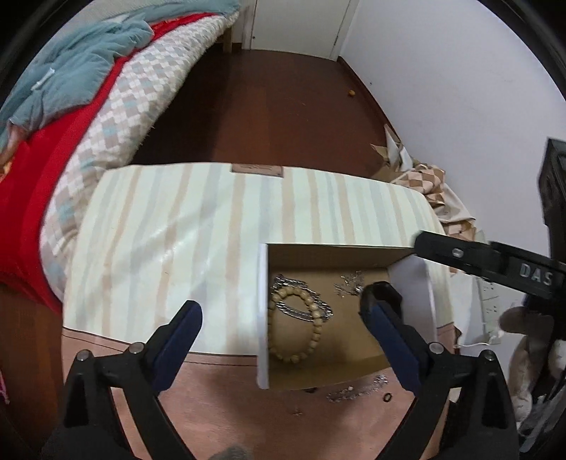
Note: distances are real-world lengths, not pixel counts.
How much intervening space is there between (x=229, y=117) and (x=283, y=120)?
275mm

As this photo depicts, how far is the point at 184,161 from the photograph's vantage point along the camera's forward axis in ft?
2.61

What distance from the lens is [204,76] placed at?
1.08 meters

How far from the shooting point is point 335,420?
0.589 feet

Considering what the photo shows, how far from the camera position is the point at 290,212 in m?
0.27

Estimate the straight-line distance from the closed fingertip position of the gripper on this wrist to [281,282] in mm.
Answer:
98

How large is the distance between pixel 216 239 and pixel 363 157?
98.2 centimetres

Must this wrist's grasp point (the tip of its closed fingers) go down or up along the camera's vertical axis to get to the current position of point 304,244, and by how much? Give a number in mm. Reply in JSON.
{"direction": "up", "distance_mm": 31}

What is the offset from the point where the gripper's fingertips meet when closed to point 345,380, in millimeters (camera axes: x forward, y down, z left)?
(9, 76, -47)

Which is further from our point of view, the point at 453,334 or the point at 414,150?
the point at 414,150

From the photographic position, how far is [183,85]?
3.341ft

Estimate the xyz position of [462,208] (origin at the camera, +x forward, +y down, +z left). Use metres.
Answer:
(0.579, -0.115, -0.634)

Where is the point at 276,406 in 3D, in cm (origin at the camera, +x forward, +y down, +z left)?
(17.9, 17.5, 1.0)

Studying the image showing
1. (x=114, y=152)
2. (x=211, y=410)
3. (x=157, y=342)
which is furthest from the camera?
(x=114, y=152)

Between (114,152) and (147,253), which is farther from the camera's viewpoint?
(114,152)

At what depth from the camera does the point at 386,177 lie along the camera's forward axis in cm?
70.2

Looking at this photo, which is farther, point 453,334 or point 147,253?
point 453,334

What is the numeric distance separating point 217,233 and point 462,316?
0.76 meters

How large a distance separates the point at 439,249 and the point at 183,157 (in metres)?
0.94

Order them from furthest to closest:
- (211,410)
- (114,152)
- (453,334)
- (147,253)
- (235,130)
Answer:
(235,130), (114,152), (453,334), (147,253), (211,410)

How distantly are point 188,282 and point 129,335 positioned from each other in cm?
9.7

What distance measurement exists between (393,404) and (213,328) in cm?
24.4

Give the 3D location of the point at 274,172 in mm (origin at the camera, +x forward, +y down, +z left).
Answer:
(288, -94, 15)

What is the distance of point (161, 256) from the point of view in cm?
21.7

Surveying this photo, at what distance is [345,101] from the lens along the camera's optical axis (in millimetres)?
1193

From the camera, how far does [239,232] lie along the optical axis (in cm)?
24.5

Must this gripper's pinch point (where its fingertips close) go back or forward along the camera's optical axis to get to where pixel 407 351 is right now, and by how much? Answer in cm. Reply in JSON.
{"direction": "back", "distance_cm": 6.8}
